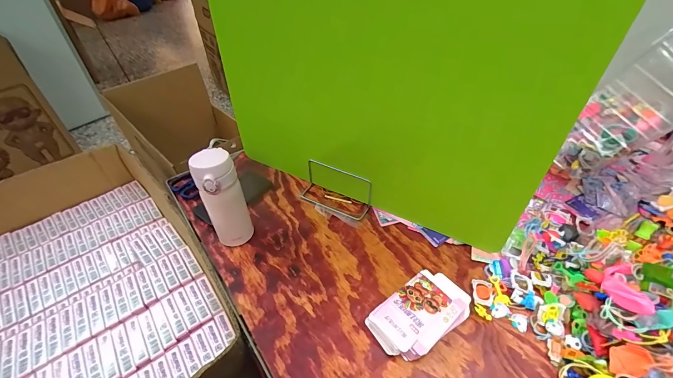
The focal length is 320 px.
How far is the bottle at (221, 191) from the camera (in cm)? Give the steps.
Endpoints: (204, 148), (243, 244)
Real size ≈ 18.3 cm
Apparent size = √((243 − 204)² + (244 − 148)²) = 104 px
Depth = focal length × real size ÷ apparent size = 320 × 18.3 ÷ 104 = 56.3 cm
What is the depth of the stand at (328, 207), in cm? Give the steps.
Endpoints: (308, 180), (370, 203)
Real size ≈ 13.9 cm
Apparent size = √((370 − 308)² + (203 − 180)²) = 66 px
Depth = focal length × real size ÷ apparent size = 320 × 13.9 ÷ 66 = 67.4 cm
